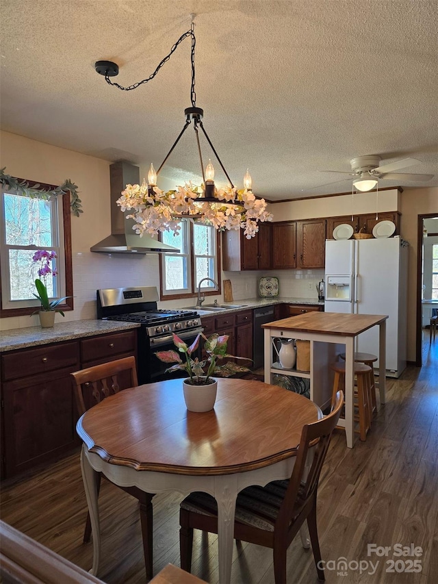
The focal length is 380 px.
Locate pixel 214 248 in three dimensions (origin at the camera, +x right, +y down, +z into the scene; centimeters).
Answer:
(-6, -63, 562)

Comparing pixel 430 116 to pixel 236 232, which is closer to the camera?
pixel 430 116

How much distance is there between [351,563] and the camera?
71.5 inches

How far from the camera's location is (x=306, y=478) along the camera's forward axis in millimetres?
1525

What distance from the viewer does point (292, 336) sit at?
10.8 feet

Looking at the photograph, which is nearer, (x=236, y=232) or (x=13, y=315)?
(x=13, y=315)

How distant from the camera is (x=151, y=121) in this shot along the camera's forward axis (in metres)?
2.88

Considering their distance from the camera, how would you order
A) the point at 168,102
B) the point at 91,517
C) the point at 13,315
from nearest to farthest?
the point at 91,517 → the point at 168,102 → the point at 13,315

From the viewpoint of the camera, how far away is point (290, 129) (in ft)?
10.1

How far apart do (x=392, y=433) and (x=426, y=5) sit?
296 centimetres

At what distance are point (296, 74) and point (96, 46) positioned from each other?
111 cm

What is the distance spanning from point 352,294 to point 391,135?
229 cm

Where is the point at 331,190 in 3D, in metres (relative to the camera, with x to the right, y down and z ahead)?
(1.61, -1.45, 5.50)

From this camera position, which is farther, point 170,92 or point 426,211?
point 426,211

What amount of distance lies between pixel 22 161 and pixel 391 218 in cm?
448

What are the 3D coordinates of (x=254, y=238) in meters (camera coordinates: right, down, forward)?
(0.54, -0.81, 5.87)

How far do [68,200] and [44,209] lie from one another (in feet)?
0.76

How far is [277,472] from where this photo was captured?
1378mm

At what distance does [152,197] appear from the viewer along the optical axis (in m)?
1.92

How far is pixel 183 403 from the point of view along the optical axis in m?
1.88

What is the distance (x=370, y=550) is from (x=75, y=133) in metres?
3.41

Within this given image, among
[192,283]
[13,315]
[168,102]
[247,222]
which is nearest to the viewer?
[247,222]

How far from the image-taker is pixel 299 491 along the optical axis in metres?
1.62
